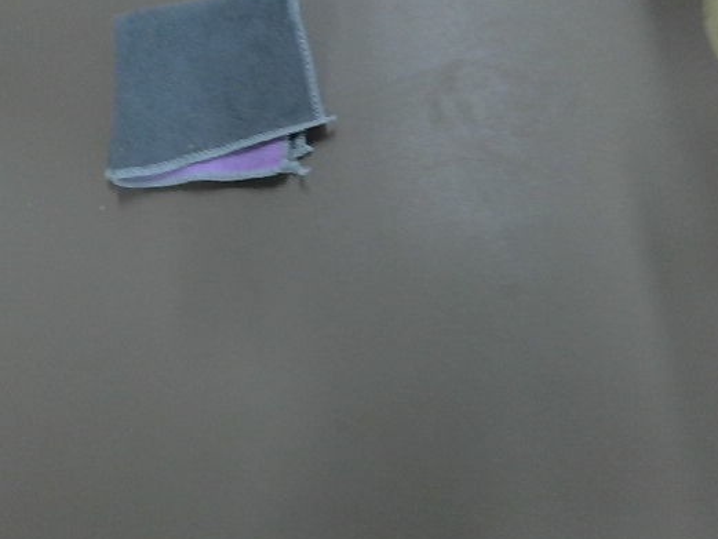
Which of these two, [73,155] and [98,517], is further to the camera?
[73,155]

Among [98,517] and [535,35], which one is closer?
[98,517]

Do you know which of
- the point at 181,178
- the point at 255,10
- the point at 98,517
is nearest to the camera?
the point at 98,517

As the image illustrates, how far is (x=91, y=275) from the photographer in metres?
0.37

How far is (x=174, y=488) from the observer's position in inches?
12.99

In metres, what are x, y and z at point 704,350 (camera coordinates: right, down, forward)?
(0.168, 0.039, 0.319)

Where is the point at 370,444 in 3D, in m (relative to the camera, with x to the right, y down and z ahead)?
(0.005, 0.088, 0.325)

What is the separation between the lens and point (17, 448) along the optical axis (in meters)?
0.34

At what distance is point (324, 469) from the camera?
32.4 centimetres

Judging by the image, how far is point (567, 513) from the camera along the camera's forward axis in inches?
12.10

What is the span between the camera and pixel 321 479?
32.3 cm

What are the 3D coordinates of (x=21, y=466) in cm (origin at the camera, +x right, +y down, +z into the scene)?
(-18.3, 10.7, 34.2)

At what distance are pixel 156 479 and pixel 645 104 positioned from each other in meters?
0.33

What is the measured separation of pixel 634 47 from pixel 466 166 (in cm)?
11.8

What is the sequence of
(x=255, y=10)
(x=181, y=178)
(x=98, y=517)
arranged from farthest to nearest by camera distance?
(x=255, y=10) → (x=181, y=178) → (x=98, y=517)

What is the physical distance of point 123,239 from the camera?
370 millimetres

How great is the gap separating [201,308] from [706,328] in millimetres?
260

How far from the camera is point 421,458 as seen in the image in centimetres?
32.1

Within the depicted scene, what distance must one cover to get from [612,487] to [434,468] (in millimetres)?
83

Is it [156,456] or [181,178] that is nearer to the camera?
[156,456]

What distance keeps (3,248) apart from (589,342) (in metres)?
0.34

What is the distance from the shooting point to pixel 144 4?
0.41 m

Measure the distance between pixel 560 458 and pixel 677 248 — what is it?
0.12m
